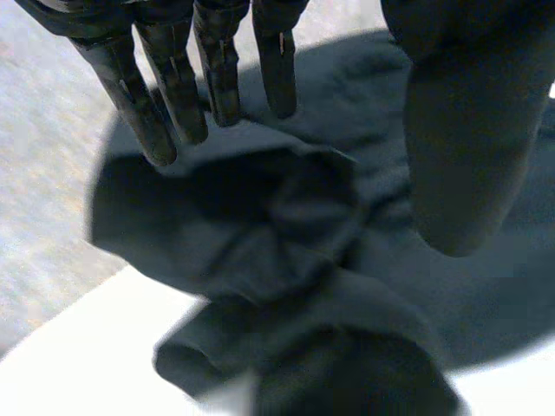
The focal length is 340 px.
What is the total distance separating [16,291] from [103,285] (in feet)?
0.44

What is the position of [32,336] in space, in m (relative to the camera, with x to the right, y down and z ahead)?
(-0.428, 0.220, 0.588)

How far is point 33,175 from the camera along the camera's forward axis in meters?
0.56

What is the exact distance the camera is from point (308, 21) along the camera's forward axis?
707 millimetres

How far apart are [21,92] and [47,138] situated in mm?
76

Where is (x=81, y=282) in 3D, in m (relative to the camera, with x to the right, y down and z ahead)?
(-0.354, 0.128, 0.607)

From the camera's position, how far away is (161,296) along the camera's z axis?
0.51m

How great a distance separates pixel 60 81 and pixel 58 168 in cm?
14.2

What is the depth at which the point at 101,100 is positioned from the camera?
22.85 inches

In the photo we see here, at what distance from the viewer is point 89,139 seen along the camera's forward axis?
1.908 ft

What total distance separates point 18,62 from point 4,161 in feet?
0.52

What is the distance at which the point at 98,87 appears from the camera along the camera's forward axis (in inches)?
22.63

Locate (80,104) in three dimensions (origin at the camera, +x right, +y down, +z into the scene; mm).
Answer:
(-334, -180, 569)

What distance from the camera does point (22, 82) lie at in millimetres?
534

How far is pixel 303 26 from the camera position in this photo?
0.70 metres

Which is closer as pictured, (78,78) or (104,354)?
(104,354)

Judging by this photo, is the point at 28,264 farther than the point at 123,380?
Yes

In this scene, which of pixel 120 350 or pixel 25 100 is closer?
pixel 120 350

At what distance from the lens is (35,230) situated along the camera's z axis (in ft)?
1.87

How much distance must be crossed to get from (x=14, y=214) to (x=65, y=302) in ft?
0.57

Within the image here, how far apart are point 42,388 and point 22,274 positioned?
0.696 feet
